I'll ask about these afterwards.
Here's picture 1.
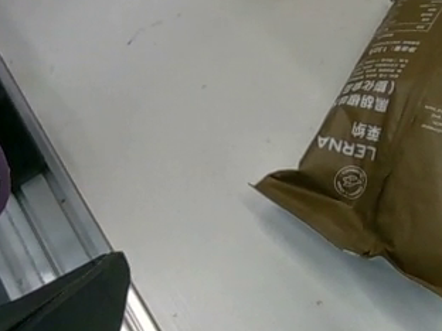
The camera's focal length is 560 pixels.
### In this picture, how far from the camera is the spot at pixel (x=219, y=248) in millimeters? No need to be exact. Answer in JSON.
{"result_mm": 464}

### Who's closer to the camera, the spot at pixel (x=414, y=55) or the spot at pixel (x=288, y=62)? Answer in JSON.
{"result": "spot at pixel (x=414, y=55)"}

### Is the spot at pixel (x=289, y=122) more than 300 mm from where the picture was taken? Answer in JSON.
{"result": true}

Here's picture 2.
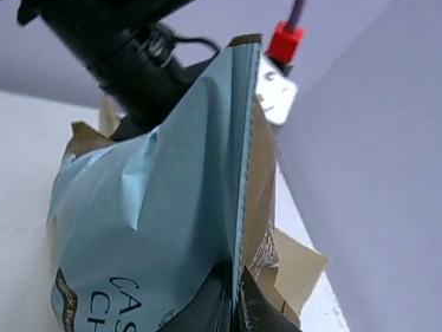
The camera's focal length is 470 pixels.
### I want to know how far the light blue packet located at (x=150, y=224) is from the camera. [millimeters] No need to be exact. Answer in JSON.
{"result_mm": 155}

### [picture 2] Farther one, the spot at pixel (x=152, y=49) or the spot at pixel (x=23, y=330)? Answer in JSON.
{"result": "spot at pixel (x=23, y=330)"}

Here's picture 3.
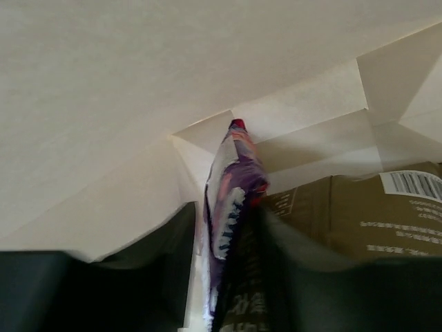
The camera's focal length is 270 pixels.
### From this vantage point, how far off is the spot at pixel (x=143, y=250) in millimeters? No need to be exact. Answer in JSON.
{"result_mm": 82}

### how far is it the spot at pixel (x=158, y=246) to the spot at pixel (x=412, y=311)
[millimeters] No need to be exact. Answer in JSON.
{"result_mm": 70}

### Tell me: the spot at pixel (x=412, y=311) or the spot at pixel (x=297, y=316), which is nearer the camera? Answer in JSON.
{"result": "spot at pixel (x=412, y=311)"}

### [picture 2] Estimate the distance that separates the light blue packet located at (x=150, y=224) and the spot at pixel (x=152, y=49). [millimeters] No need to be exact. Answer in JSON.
{"result_mm": 198}

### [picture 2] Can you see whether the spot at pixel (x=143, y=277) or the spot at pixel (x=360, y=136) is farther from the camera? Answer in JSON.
{"result": "spot at pixel (x=360, y=136)"}

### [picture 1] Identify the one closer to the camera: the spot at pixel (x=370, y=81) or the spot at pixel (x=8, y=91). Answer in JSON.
{"result": "spot at pixel (x=370, y=81)"}

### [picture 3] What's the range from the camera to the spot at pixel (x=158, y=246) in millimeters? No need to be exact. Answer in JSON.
{"result_mm": 85}

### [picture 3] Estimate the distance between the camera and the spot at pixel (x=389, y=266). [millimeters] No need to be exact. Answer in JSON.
{"result_mm": 34}

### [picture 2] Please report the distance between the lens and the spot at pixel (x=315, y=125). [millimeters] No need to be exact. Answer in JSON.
{"result_mm": 1018}

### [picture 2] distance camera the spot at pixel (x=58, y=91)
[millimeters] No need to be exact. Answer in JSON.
{"result_mm": 858}

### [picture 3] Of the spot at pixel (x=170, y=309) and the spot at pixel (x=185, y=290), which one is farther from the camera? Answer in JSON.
{"result": "spot at pixel (x=185, y=290)"}

